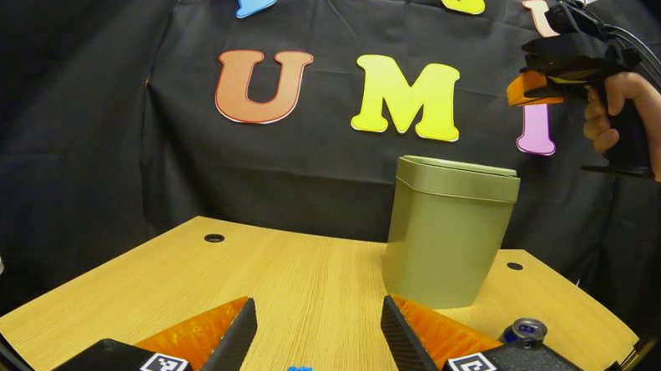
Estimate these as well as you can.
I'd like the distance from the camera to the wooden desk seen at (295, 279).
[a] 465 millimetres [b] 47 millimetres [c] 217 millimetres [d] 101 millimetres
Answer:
[a] 465 millimetres
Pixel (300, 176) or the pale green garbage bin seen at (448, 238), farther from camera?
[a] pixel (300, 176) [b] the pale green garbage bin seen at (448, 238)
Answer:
[a] pixel (300, 176)
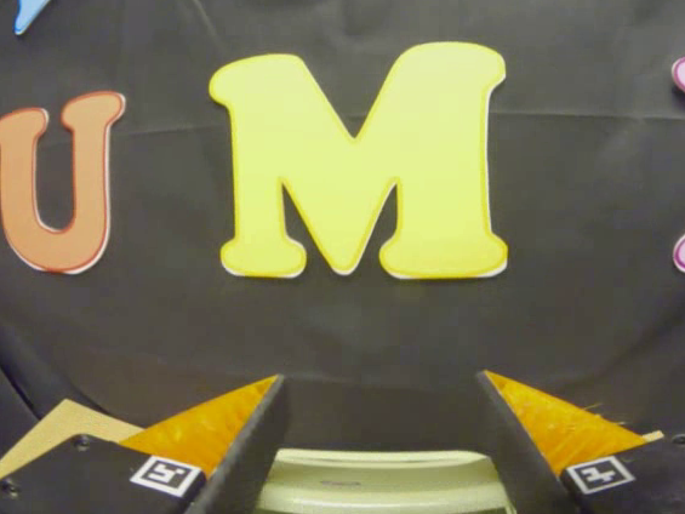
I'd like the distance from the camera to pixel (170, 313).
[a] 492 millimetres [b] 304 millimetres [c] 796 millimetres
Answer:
[a] 492 millimetres
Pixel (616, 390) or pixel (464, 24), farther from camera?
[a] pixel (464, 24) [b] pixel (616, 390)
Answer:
[b] pixel (616, 390)
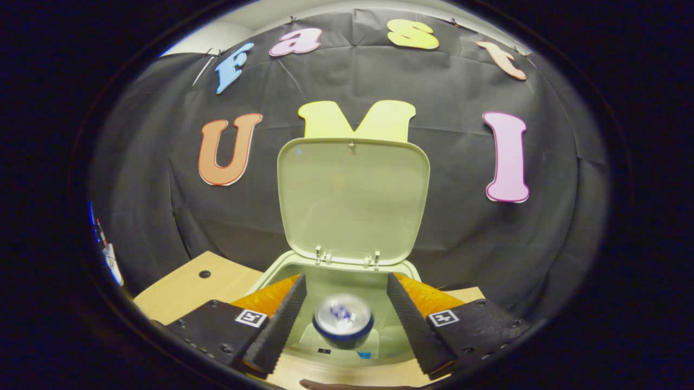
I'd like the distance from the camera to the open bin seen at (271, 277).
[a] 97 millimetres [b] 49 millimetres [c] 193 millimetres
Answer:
[c] 193 millimetres
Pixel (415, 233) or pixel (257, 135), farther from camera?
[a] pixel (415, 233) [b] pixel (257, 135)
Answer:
[b] pixel (257, 135)
